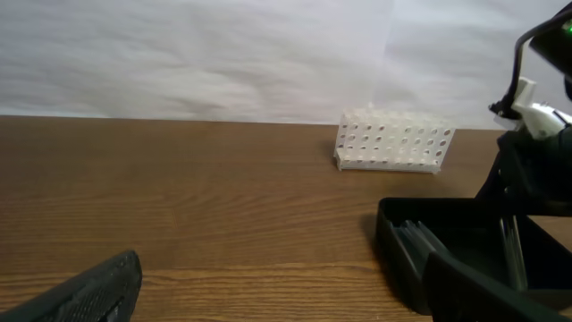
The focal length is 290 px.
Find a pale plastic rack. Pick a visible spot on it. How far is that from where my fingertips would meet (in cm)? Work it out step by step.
Where the fingertips would meet: at (280, 268), depth ~ 9.7 cm
Pale plastic rack: at (390, 141), depth ~ 47.6 cm
Forward = object depth - fingertip depth = 47.6 - 9.7 = 37.9 cm
Right of the fingertips ~ 18.0 cm
Down from the fingertips ~ -6.9 cm
Straight-line distance = sqrt(forward**2 + right**2 + down**2) = sqrt(37.9**2 + 18.0**2 + (-6.9)**2) = 42.5 cm
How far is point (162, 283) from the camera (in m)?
0.280
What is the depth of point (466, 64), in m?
0.615
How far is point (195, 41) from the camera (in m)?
0.537
